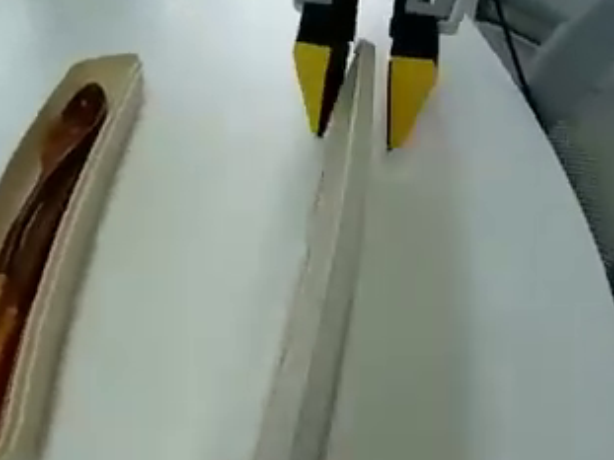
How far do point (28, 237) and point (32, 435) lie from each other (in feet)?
0.274

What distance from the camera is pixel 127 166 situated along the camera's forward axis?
197 millimetres

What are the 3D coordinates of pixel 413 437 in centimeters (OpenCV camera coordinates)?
(3.7, 6.8, 12.4)

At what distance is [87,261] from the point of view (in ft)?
0.517

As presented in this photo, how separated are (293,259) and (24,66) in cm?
30.9

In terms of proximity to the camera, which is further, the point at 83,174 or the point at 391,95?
the point at 391,95

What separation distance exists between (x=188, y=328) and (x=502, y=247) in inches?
5.62

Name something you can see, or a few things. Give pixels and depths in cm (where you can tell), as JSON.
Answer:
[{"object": "beige cutlery case", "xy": [24, 265], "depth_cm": 14.2}, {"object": "white table", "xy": [172, 314], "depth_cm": 14.6}, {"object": "translucent lid", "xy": [310, 354]}]

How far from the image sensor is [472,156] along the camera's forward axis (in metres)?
0.224

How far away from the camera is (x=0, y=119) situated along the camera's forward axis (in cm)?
23.1

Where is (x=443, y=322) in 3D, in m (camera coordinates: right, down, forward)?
(0.053, 0.035, 0.154)

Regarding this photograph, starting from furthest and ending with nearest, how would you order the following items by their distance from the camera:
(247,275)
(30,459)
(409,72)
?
(409,72) > (247,275) > (30,459)

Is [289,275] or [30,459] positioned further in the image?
[289,275]

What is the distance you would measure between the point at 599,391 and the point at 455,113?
0.184 m

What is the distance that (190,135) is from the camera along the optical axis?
0.705ft

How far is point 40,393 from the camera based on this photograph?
0.380 feet

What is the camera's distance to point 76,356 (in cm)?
13.1

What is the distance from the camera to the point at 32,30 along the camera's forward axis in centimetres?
34.5
